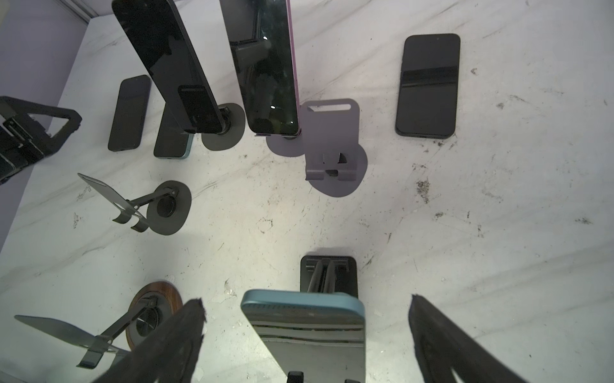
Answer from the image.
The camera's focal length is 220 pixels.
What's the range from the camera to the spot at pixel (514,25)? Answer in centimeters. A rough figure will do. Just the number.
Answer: 30
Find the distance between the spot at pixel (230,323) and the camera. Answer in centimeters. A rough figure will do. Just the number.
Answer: 29
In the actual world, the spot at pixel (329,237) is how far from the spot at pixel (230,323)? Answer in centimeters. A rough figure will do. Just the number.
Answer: 17
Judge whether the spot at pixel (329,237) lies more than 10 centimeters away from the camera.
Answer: Yes
